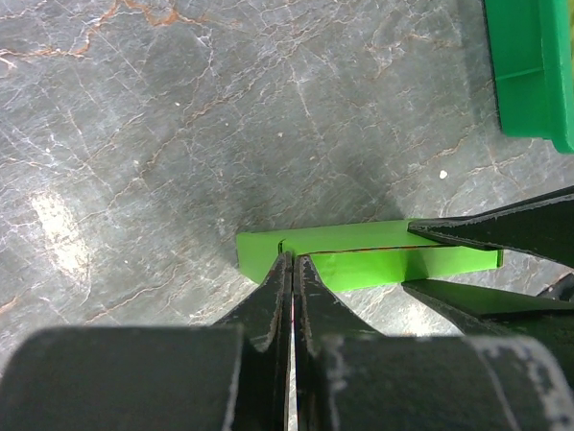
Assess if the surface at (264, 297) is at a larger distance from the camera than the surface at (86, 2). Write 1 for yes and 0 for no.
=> 0
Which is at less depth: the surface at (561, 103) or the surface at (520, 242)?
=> Going with the surface at (520, 242).
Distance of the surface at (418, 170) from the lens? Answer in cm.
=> Around 27.7 cm.
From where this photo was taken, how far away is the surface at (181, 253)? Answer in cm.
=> I'd estimate 22.2 cm.
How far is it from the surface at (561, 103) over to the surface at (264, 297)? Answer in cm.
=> Roughly 24.9 cm.
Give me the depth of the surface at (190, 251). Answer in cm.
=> About 22.3 cm from the camera.
